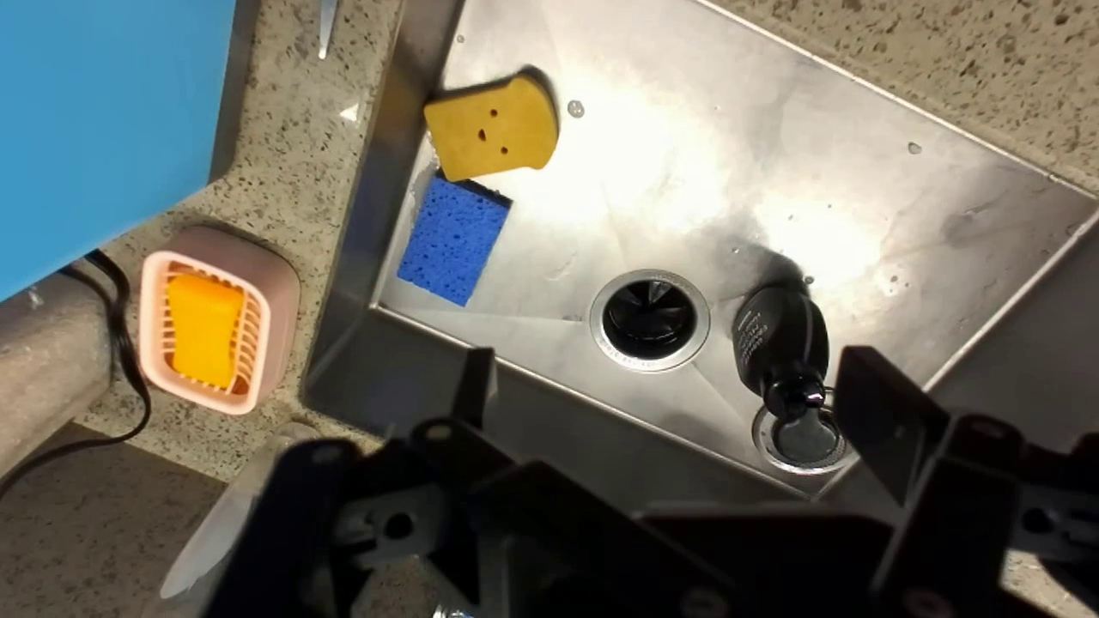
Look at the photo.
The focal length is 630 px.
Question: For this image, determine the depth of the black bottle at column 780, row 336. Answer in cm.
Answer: 50.4 cm

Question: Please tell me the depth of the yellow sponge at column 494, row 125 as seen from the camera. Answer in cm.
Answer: 52.3 cm

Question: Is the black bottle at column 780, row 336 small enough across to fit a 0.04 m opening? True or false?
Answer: false

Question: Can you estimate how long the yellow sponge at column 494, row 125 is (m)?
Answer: 0.107 m

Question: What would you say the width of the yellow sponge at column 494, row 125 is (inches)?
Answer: 2.7 in

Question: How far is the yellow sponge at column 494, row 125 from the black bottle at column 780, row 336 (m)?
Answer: 0.290 m

